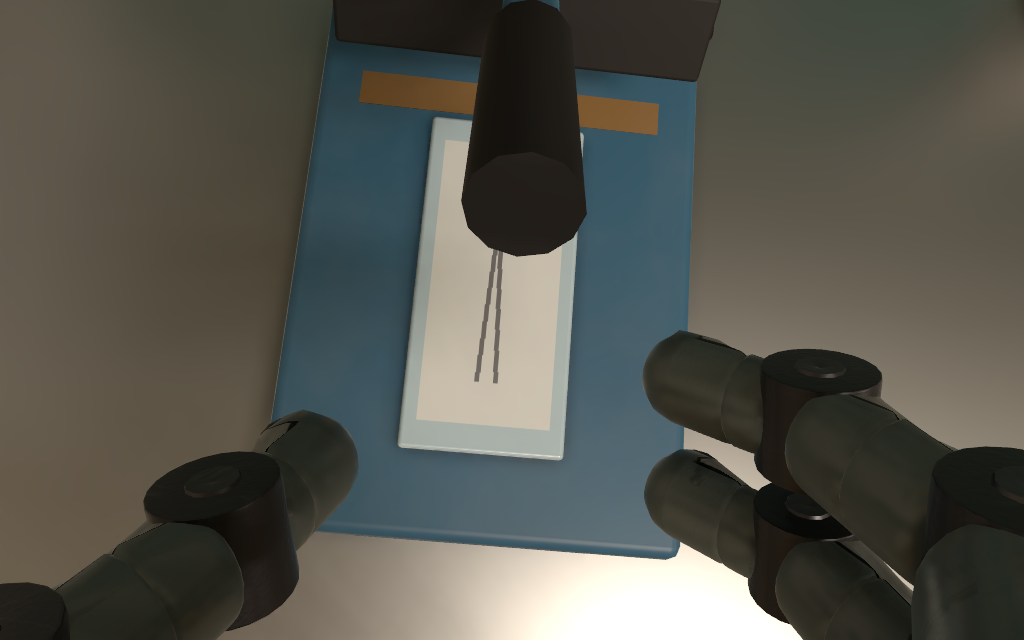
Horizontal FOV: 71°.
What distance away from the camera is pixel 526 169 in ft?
0.426

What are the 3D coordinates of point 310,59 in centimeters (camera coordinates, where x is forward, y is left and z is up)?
(37.5, 10.6, 13.7)

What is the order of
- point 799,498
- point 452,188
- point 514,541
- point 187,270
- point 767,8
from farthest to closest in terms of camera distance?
point 767,8, point 187,270, point 452,188, point 514,541, point 799,498

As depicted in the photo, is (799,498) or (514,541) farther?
(514,541)

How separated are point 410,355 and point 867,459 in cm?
23.6

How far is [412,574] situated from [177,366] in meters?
0.149

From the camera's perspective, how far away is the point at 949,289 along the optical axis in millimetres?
375

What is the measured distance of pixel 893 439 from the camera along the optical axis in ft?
0.270

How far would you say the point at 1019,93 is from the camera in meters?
0.401

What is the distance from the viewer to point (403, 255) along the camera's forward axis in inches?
12.48

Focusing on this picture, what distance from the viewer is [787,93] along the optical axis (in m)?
0.391

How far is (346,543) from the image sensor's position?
0.330m

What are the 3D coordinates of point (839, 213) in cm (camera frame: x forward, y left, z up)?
(37.9, -17.4, 5.7)

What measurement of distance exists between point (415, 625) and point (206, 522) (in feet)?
0.846

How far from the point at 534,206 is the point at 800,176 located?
0.964 feet

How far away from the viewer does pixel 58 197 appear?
1.153ft

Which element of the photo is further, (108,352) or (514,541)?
(108,352)

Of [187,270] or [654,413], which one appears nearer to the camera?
[654,413]

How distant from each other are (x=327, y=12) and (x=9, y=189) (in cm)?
18.2

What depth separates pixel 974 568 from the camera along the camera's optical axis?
61 millimetres

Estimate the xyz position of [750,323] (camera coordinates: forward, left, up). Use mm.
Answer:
(364, -122, -2)

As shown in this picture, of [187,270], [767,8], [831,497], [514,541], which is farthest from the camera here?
[767,8]

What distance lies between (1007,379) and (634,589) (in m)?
0.223
